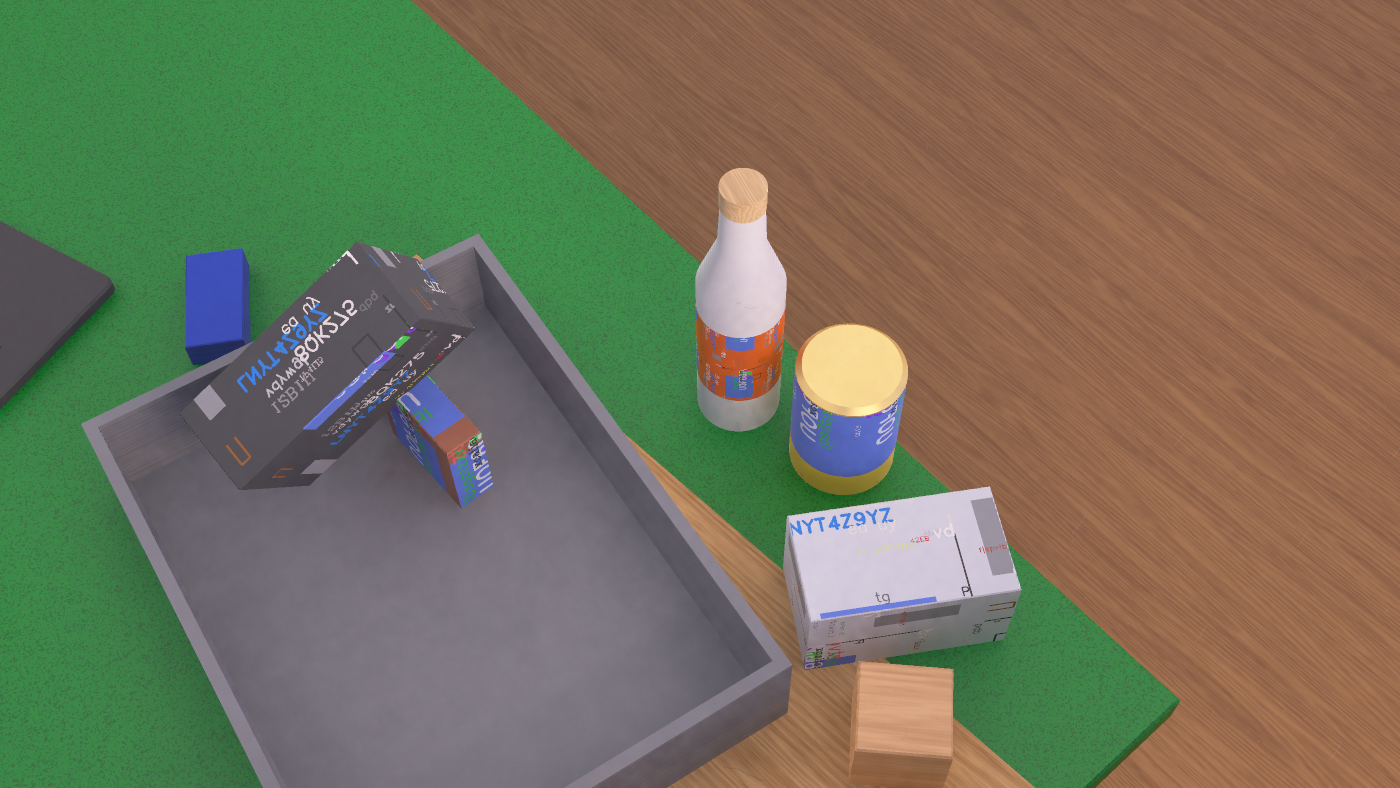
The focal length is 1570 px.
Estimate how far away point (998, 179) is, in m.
2.356
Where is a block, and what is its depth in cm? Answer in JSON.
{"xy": [216, 304], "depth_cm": 116.4}
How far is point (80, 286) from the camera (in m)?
1.189
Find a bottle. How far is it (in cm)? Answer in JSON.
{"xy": [740, 310], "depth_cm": 100.9}
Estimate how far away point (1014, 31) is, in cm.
253.0
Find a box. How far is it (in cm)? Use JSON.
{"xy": [326, 369], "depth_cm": 96.9}
